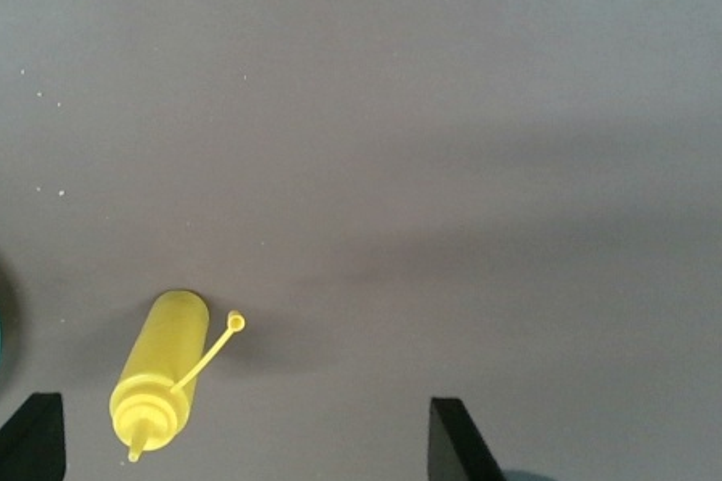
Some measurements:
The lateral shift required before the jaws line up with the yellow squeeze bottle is 7cm to the left.
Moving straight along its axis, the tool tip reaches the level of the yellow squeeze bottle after 19cm.
